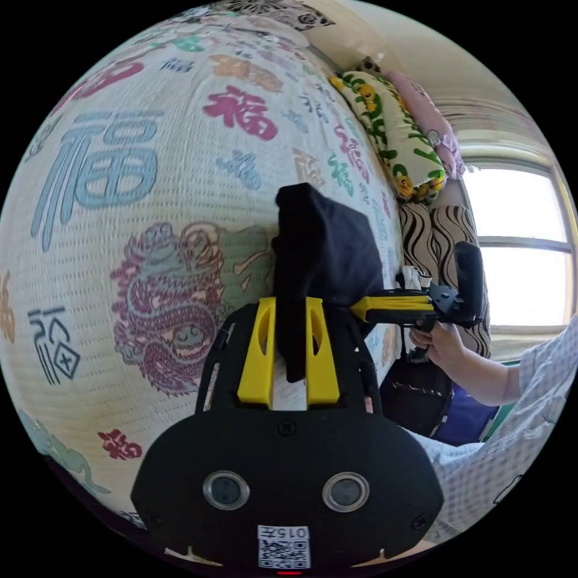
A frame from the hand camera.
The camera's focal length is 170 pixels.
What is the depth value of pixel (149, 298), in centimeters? About 10.6 centimeters
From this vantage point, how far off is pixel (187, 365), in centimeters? About 12.6 centimeters
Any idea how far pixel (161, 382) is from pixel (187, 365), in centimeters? About 3.0 centimeters
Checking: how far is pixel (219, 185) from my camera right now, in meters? About 0.142 meters
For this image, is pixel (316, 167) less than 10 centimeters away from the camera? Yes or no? No
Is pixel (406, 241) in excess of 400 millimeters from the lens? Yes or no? Yes
